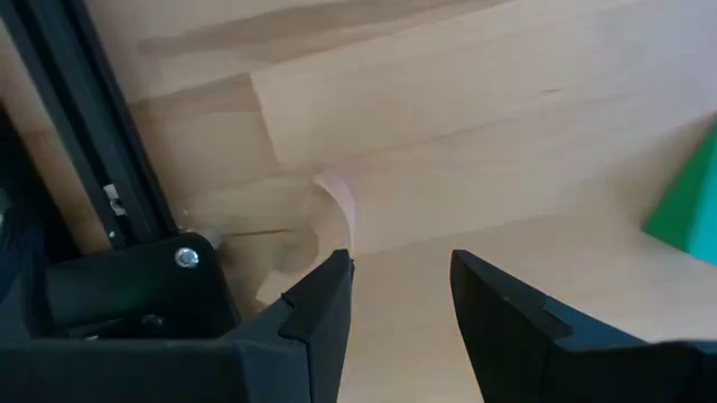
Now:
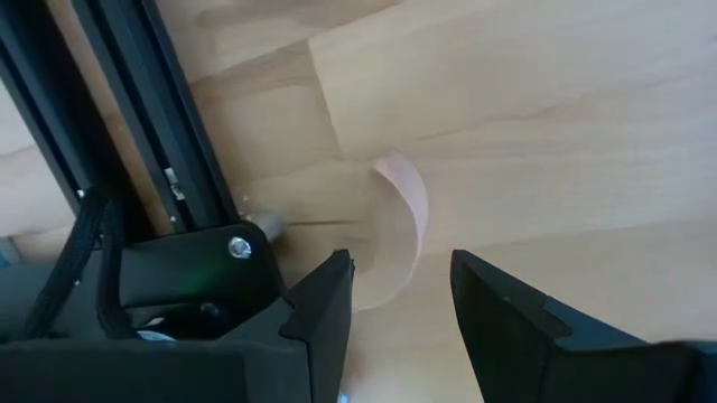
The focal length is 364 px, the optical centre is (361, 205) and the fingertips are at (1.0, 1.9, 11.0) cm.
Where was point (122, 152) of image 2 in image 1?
[45, 171]
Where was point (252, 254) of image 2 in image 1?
[199, 263]
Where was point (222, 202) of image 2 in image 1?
[162, 216]
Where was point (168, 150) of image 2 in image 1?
[109, 166]
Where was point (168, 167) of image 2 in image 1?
[109, 183]
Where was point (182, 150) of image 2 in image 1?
[124, 167]
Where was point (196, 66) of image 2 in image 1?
[136, 88]
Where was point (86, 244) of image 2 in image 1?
[6, 266]
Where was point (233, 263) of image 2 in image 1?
[179, 273]
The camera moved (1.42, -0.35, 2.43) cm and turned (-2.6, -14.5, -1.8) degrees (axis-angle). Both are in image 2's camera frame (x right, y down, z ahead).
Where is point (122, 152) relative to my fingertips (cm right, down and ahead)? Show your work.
Match in image 1: (45, 171)
Lens distortion: small
Without the rotation = (45, 171) rotated by (2.6, 14.5, 1.8) degrees = (180, 154)
Disparity in x = 180 - 122 = 58 px
Pixels from centre = 180 - 361 = -181 px
Depth = (focal length * move right - pixels from centre * move ahead) / disparity = (364 * 1.42 - (-181) * 2.43) / 58 = (516.88 - (-439.83)) / 58 = 956.71 / 58 = 16.5 cm
Right of the camera ≈ -11.0 cm
Down from the camera ≈ -2.4 cm
Offset = (right, down, depth) - fingertips = (-11.0, -2.4, 16.5) - (1.0, 1.9, 11.0) = (-12.0, -4.3, 5.5) cm
Would closing now pinch that exact spot? no
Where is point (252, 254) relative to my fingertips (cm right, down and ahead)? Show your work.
Match in image 1: (199, 263)
Lens distortion: small
Without the rotation = (199, 263) rotated by (2.6, 14.5, 1.8) degrees = (299, 239)
Disparity in x = 299 - 252 = 47 px
Pixels from centre = 299 - 361 = -62 px
Depth = (focal length * move right - pixels from centre * move ahead) / disparity = (364 * 1.42 - (-62) * 2.43) / 47 = (516.88 - (-150.66)) / 47 = 667.54 / 47 = 14.2 cm
Right of the camera = (x - centre x) * depth / focal length = (252 - 361) * 14.2 / 364 = -4.3 cm
Down from the camera = (y - centre y) * depth / focal length = (254 - 205) * 14.2 / 364 = 1.9 cm
Offset = (right, down, depth) - fingertips = (-4.3, 1.9, 14.2) - (1.0, 1.9, 11.0) = (-5.3, 0.0, 3.2) cm
Would closing now pinch that exact spot? no
